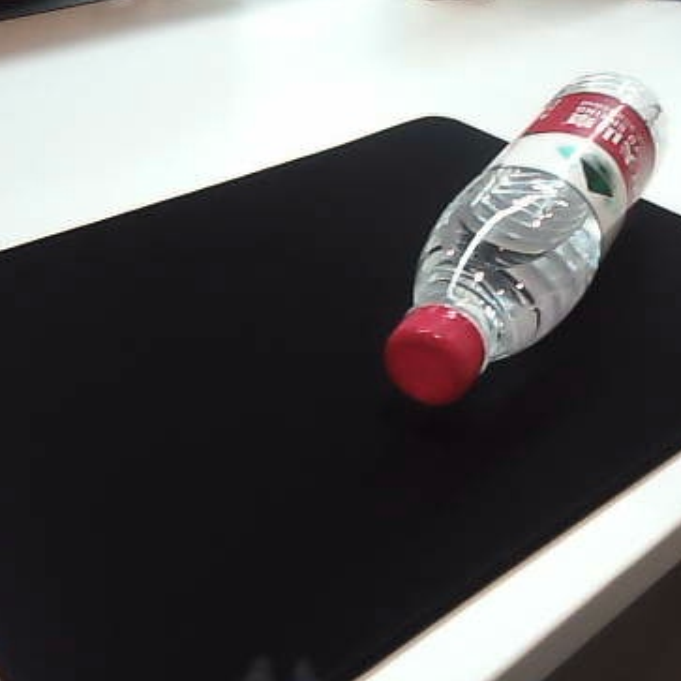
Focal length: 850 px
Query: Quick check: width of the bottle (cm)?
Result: 6.1 centimetres
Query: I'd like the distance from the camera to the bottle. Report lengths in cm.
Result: 30.6 centimetres
